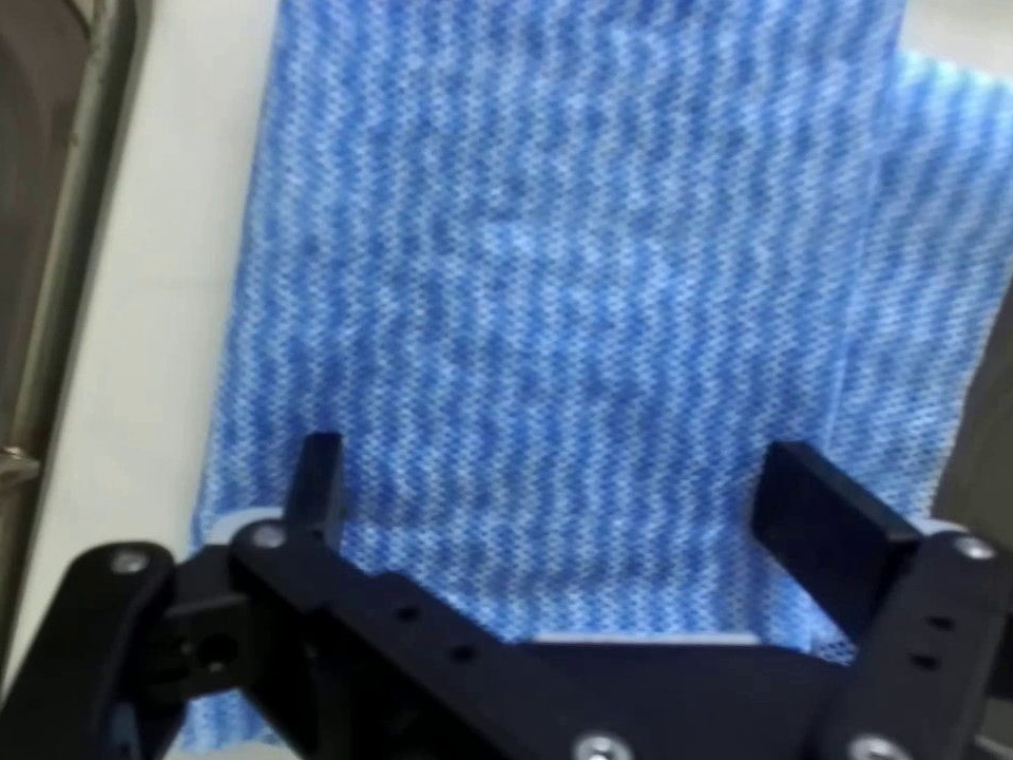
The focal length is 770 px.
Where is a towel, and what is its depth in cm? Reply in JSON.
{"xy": [547, 253], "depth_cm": 15.1}
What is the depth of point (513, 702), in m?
0.074
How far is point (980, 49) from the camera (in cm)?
15.2
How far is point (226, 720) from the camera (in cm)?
15.6
